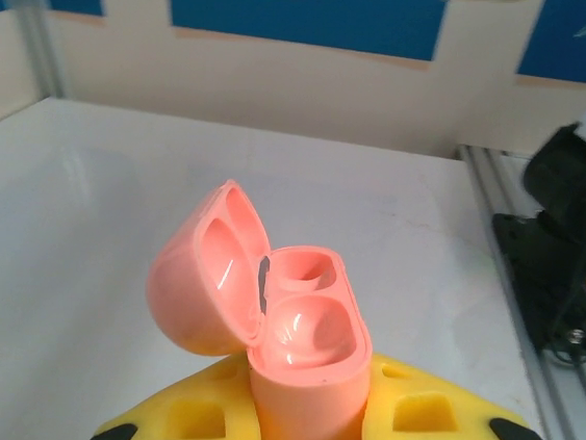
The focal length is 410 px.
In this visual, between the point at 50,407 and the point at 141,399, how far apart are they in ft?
0.20

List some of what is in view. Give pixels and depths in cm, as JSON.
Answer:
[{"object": "salmon-pink charging case", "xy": [297, 332], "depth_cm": 7.9}]

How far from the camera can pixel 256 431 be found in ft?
0.20

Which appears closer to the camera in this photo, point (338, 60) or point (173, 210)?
point (173, 210)

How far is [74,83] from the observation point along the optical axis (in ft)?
2.46

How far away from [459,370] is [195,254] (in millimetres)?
327

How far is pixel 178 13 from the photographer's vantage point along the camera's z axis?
0.65m

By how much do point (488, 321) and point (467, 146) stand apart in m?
0.39

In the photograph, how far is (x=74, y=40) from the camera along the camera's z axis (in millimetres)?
705

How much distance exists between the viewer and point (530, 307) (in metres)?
0.38

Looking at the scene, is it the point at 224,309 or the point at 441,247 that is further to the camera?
the point at 441,247

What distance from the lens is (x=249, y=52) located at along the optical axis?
660 millimetres

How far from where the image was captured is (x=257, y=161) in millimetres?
583

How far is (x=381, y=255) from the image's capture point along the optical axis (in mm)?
437

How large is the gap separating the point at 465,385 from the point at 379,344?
7.4 cm

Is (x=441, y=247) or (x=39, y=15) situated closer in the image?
(x=441, y=247)

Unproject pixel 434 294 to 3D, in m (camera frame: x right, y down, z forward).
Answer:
(0.139, 0.073, 0.395)

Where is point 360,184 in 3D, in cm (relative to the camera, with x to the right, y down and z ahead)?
(9.2, -4.8, 55.2)
